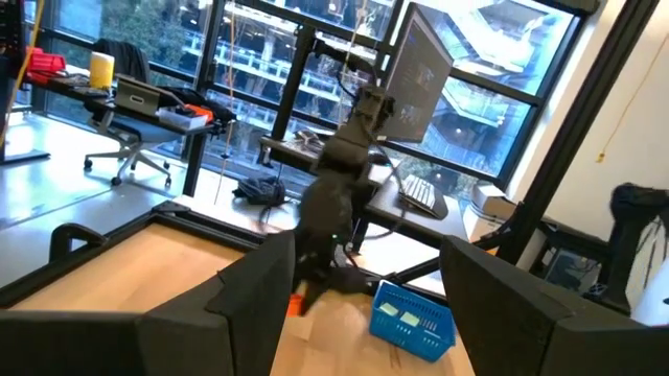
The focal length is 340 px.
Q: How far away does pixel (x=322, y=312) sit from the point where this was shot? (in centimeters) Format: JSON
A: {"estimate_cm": 62}
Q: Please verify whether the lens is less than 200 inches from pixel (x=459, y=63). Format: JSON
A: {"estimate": true}
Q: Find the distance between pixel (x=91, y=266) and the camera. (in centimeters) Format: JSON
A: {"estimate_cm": 54}
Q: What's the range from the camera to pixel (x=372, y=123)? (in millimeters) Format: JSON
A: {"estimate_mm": 639}
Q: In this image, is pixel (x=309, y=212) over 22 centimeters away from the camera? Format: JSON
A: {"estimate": true}
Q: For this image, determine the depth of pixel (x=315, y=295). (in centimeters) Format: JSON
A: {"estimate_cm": 53}
